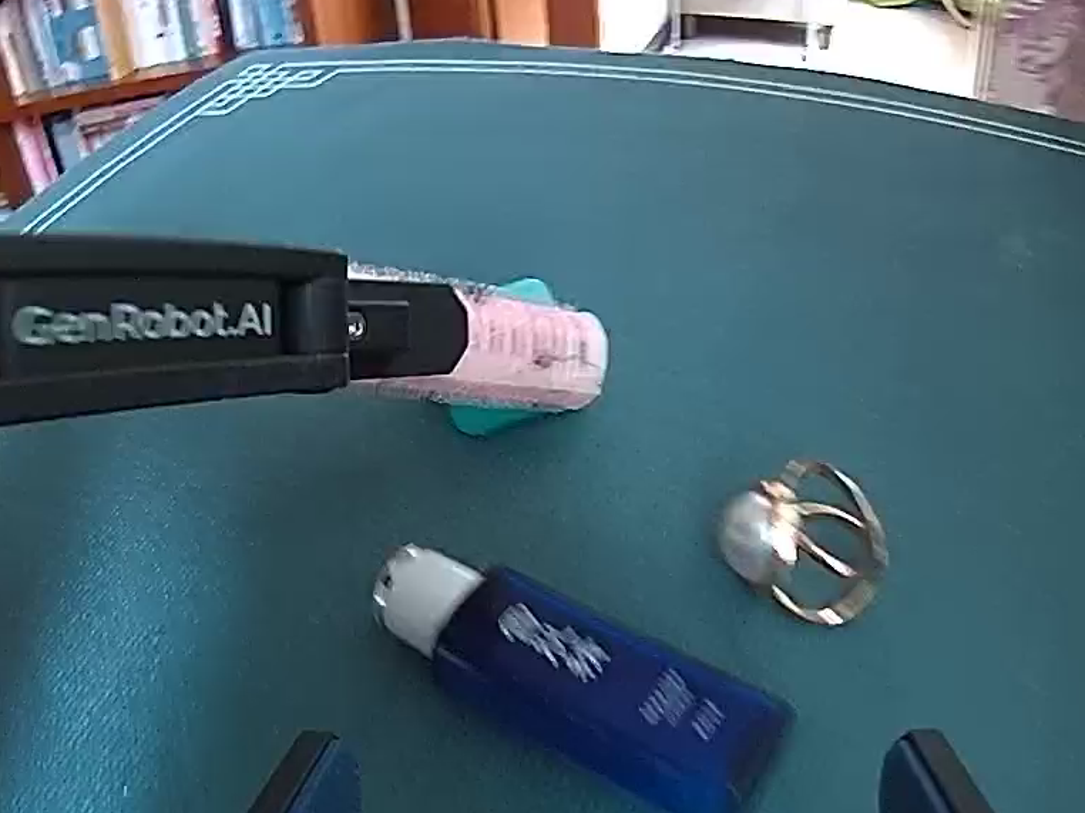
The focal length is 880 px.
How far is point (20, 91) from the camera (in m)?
1.205
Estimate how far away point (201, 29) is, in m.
1.090
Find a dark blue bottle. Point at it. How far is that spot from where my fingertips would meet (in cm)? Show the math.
Where the fingertips would meet: at (627, 759), depth ≈ 12.9 cm
Dark blue bottle: at (631, 709), depth ≈ 15.4 cm
Forward = object depth - fingertip depth = 15.4 - 12.9 = 2.5 cm
Right of the fingertips ≈ 0.1 cm
Down from the fingertips ≈ -0.2 cm
Total distance = sqrt(forward^2 + right^2 + down^2) = sqrt(2.5^2 + 0.1^2 + (-0.2)^2) = 2.5 cm
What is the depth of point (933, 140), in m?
0.347
